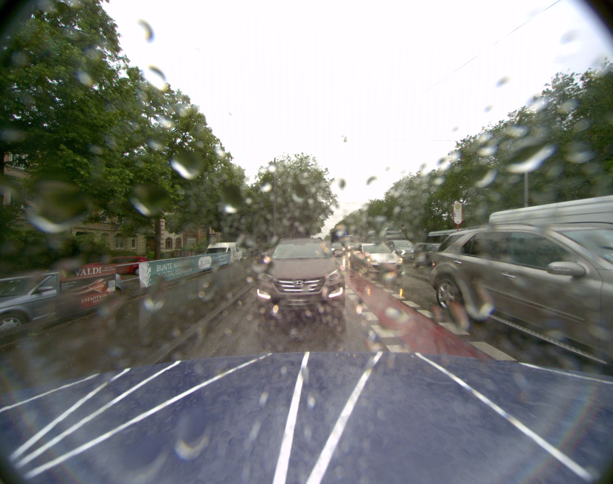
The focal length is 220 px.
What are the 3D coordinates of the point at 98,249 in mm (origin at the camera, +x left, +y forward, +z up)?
(19267, 19853, -441)

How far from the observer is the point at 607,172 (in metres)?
21.0

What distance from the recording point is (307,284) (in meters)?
3.95

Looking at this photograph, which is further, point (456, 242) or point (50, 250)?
point (50, 250)

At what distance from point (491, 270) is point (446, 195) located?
40460 mm

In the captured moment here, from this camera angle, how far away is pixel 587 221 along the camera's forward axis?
4646 mm

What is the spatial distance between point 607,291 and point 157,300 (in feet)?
27.2

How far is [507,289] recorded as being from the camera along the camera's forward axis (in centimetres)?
306

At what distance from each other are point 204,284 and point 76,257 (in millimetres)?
18385

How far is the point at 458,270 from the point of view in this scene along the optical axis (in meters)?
4.12

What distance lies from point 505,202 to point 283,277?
39.0m

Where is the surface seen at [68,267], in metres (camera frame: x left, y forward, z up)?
(19.56, 17.58, -1.92)

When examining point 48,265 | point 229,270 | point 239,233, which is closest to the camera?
point 229,270

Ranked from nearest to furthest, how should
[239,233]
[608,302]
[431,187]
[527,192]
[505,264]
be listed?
[608,302]
[505,264]
[527,192]
[239,233]
[431,187]

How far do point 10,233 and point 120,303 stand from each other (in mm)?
8681

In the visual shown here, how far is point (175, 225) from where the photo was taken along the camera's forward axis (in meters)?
28.3

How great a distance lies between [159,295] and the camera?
21.0 feet

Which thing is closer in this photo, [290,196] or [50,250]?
[50,250]

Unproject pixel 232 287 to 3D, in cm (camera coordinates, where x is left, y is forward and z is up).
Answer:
(266, 764, -154)

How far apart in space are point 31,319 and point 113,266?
13.4 meters

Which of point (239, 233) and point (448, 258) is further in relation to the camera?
point (239, 233)

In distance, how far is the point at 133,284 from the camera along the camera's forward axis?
567cm

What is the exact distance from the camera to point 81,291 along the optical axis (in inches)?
170
